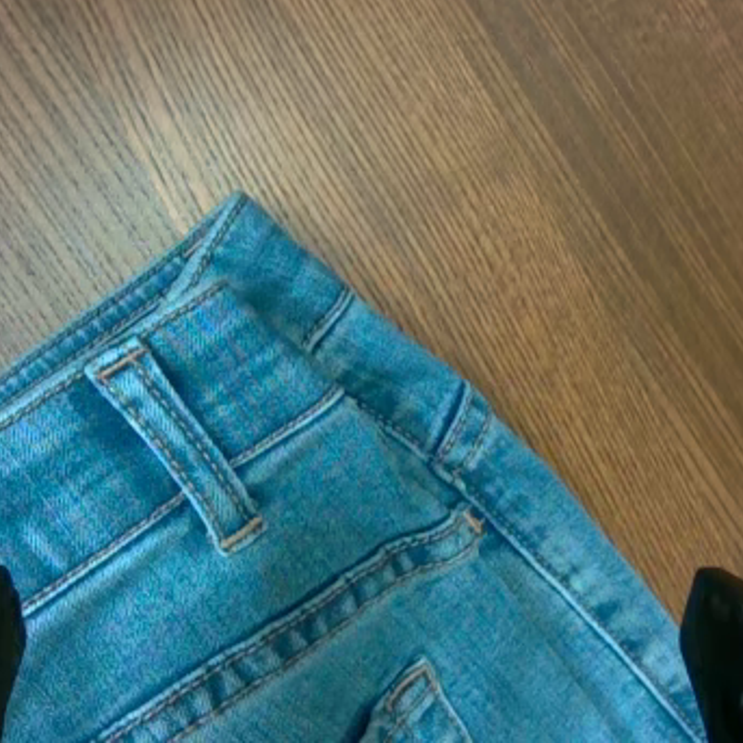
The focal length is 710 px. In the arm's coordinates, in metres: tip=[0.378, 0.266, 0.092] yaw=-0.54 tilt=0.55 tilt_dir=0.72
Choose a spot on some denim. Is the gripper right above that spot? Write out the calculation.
Denim: pixel (455, 611)
Where the gripper would land: (285, 500)
Gap right in the image ≈ 0.045 m
Gap up in the image ≈ -0.030 m
Image right, in the arm's axes = (cos(yaw), sin(yaw)) = (cos(-0.54), sin(-0.54)) = (0.858, -0.514)
Image up, in the arm's axes = (-sin(yaw), cos(yaw)) = (0.514, 0.858)
Move = gap right × image right + gap up × image up = 0.045 × (0.858, -0.514) + (-0.030) × (0.514, 0.858) = (0.023, -0.049) m
New position = tip + move = (0.378, 0.266) + (0.023, -0.049) = (0.401, 0.217) m
Distance to move = √(0.023² + (-0.049)²) = 0.054 m
Lined up (within 0.02 m)? 0.054 ≥ 0.02, so no
